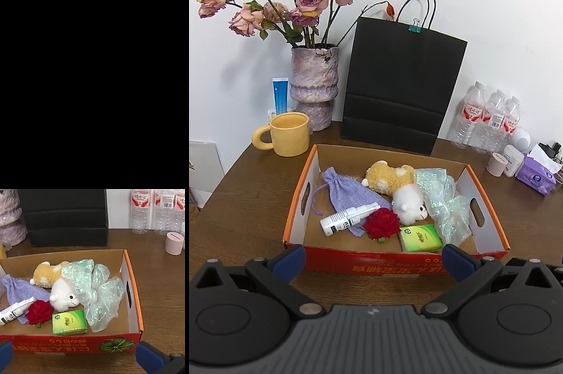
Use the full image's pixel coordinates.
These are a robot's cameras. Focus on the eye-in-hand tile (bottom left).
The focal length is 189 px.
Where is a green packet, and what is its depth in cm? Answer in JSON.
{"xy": [69, 322], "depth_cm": 36.3}
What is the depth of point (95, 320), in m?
0.354
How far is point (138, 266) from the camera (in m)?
0.487
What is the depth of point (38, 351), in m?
0.340
